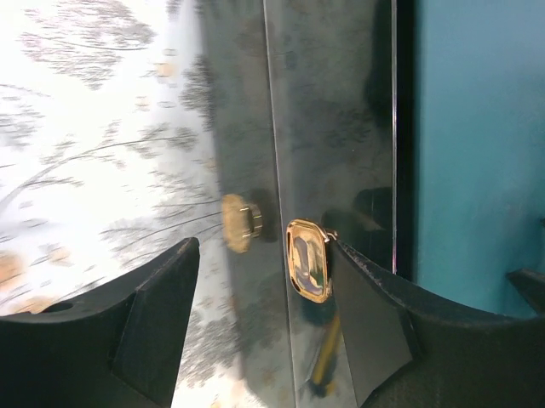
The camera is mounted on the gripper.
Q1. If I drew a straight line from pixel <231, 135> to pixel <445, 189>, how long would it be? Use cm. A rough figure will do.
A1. around 16 cm

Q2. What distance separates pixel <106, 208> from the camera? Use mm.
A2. around 214 mm

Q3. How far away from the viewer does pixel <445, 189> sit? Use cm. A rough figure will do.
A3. around 15 cm

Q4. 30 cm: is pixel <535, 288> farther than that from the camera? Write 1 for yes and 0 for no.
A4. 0

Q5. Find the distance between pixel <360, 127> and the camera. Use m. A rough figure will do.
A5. around 0.14 m

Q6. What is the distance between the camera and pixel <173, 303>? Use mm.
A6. around 110 mm

